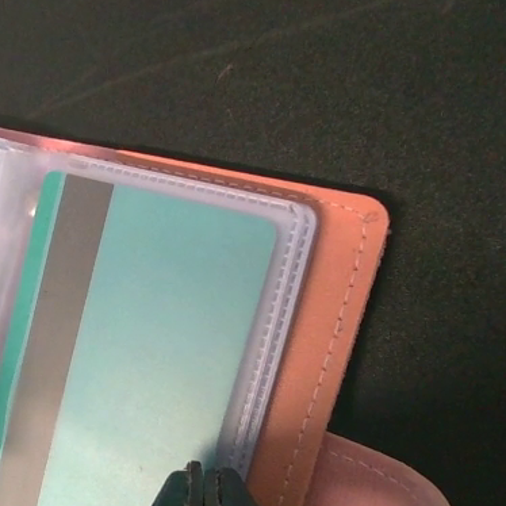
Does the hand's line of travel pass the salmon card holder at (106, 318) at a distance of 2cm or less? Write 1 for yes and 0 for no.
Answer:
0
how much do we shift the wrist sideways to center the fingers on the teal card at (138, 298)
Use cm. Digits only. Positive means right.
Answer:
-1.3
Would the teal card remain out ahead of the end effector after it moves 4cm forward? Write 1 for yes and 0 for no.
Answer:
0
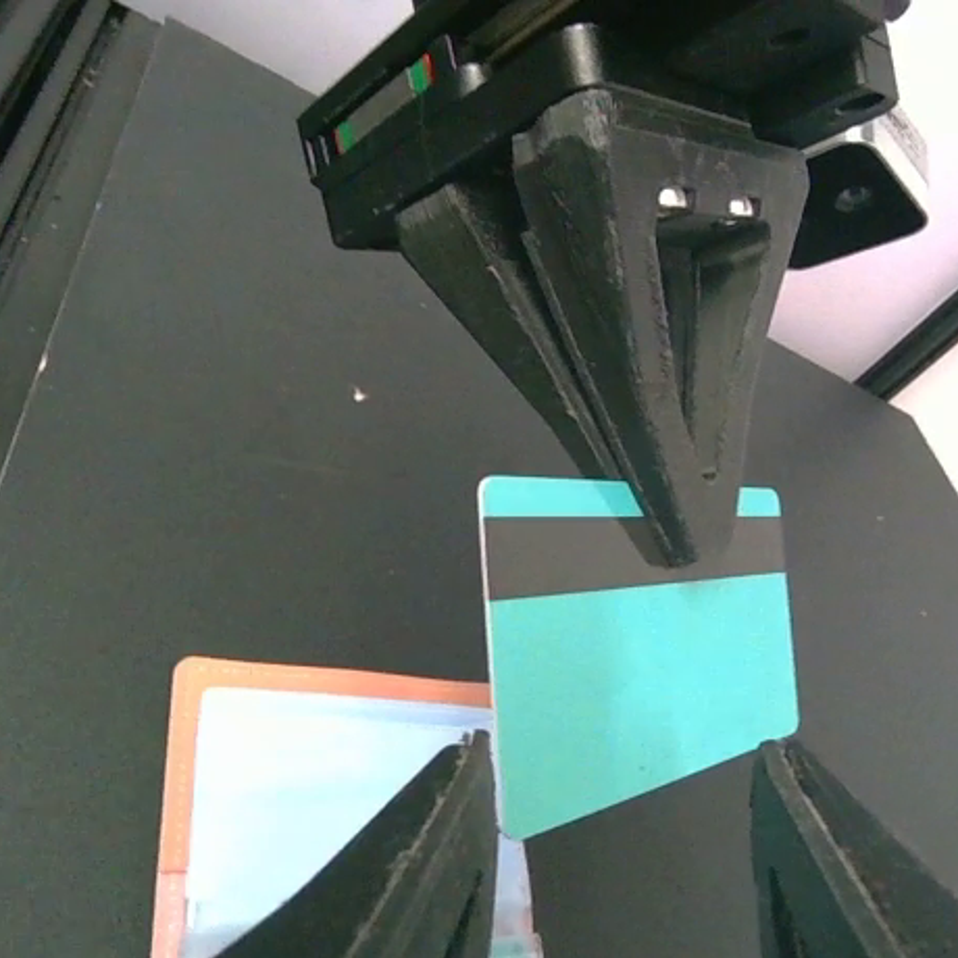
how much do we shift the wrist sideways to center the fingers on the thin teal plastic credit card
Use cm. Digits only. Use signs: + is right.
Answer:
0.3
Would the thin teal plastic credit card remain out ahead of the end effector after it moves 8cm forward? Write 1 for yes and 0 for no.
Answer:
0
